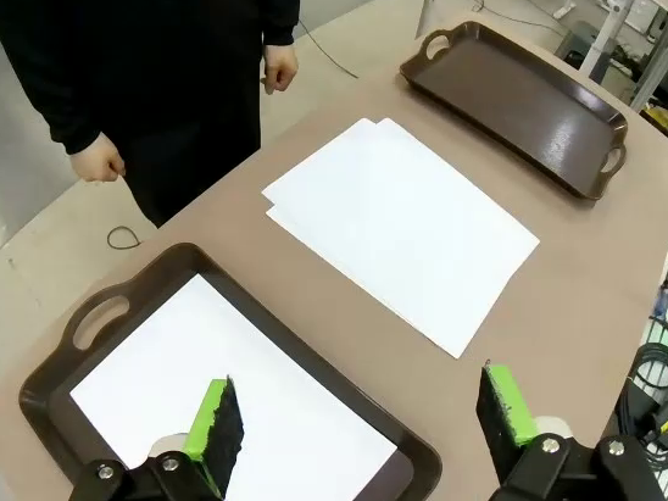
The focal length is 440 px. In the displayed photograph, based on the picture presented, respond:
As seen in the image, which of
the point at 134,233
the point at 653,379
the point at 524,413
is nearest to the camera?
the point at 524,413

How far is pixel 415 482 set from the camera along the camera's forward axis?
1.321 feet

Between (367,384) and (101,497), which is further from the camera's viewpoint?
(367,384)

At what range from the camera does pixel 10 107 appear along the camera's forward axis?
184.5 cm

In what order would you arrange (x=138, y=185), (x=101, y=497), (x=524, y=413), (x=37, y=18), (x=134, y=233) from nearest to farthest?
(x=101, y=497) → (x=524, y=413) → (x=37, y=18) → (x=138, y=185) → (x=134, y=233)

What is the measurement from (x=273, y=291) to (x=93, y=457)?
282mm

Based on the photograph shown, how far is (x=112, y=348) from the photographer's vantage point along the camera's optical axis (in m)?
0.447

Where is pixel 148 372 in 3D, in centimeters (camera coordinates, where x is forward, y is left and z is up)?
(43.9, 20.2, -13.3)

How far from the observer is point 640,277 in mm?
559

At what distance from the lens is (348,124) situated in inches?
25.45

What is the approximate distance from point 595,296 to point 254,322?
0.456m

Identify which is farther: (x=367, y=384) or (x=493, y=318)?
(x=493, y=318)

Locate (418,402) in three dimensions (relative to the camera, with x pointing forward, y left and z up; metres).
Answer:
(0.455, -0.092, -0.166)

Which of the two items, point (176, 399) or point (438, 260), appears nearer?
point (176, 399)

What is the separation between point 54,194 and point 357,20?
1.863 metres

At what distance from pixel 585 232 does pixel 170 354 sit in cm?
59.2

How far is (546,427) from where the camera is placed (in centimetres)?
10.2

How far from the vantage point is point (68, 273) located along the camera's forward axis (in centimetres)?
143.0

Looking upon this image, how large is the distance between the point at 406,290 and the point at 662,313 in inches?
23.01

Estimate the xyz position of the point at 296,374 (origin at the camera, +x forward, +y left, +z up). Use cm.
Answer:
(45.5, 4.0, -13.2)

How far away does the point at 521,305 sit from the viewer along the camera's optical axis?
1.714 feet

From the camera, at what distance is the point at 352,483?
403 mm

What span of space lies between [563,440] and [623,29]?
4097 mm
